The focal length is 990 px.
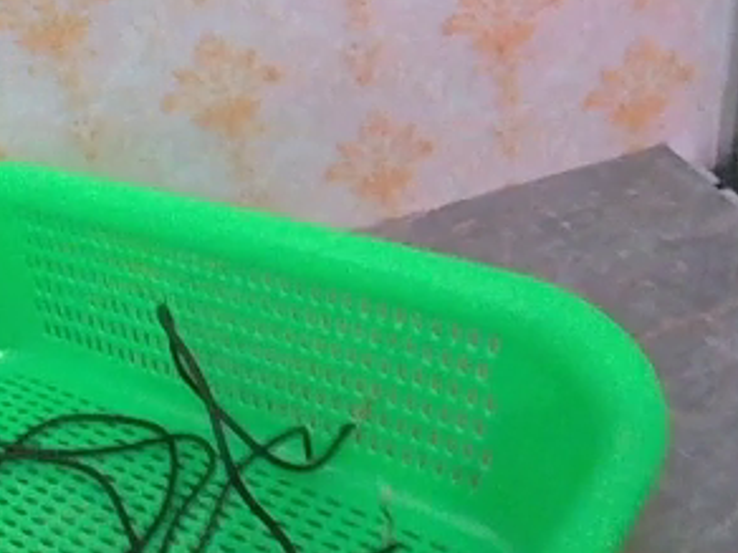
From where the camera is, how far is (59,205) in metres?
0.433

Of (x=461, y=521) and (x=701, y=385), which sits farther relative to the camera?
(x=701, y=385)

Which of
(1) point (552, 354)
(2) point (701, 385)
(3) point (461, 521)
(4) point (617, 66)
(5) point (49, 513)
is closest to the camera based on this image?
(1) point (552, 354)

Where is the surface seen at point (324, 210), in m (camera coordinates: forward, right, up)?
(0.543, -0.025, 0.035)

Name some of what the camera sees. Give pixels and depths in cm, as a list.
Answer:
- green basket [539, 344]: 32.6 cm

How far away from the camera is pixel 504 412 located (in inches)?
13.68

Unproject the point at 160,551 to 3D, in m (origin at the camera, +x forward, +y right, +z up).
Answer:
(0.375, -0.082, -0.108)

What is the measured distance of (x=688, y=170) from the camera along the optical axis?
55.8 centimetres

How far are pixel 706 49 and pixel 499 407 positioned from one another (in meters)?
0.296

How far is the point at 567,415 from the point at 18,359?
290 mm

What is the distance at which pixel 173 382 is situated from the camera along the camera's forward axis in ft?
1.445

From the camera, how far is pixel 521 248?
520 millimetres

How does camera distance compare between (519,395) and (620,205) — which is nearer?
(519,395)

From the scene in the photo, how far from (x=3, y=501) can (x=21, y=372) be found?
8.8 cm

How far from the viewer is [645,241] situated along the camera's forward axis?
1.678 ft

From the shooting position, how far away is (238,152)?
510 mm

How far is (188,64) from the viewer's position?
0.478 meters

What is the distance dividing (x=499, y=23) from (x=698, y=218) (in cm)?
13.8
